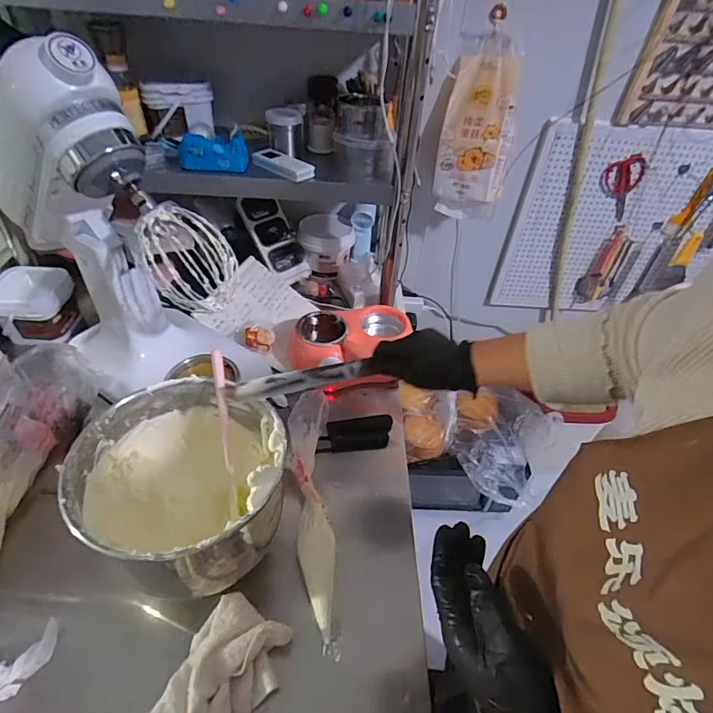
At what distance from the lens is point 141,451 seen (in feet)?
1.882

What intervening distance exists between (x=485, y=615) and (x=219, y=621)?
34.9 cm

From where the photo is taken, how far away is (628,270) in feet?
3.866

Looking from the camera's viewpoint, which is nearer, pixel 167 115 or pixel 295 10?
pixel 295 10

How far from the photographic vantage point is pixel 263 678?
494mm

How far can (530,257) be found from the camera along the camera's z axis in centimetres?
117.1

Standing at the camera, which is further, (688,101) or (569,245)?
(569,245)

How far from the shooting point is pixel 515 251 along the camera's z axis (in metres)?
1.159

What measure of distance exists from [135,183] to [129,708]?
0.676m

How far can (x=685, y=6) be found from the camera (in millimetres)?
806

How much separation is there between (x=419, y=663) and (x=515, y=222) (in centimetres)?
94.5

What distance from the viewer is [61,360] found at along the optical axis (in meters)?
0.718

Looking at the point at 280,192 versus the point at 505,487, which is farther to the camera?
the point at 505,487

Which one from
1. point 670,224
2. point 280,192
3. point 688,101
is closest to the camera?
point 280,192

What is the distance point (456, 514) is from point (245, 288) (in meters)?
0.972

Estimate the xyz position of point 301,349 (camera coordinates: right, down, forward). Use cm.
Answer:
(-10.0, -1.2, 80.6)

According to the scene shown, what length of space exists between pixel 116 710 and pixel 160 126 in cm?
92.1

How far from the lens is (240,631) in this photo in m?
0.511

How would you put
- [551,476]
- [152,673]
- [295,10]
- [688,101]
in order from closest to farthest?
[152,673], [295,10], [688,101], [551,476]

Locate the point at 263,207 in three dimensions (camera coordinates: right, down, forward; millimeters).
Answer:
(-207, -329, 984)

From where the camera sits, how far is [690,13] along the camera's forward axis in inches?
31.90

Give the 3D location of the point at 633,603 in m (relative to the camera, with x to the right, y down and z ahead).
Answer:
(0.154, 0.137, 0.246)

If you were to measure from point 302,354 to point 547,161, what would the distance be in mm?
694
